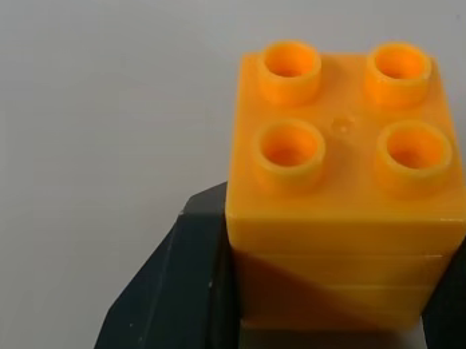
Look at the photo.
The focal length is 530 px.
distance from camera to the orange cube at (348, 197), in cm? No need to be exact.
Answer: The orange cube at (348, 197) sits about 7 cm away.
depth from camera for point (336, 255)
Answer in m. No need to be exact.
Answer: Point (336, 255) sits about 0.07 m away.
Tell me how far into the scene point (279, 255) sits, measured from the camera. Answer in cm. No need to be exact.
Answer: I'd say 7 cm.
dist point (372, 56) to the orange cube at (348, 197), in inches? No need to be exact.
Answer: It comes to 1 in.
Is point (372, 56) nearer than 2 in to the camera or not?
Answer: No
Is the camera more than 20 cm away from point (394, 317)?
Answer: No
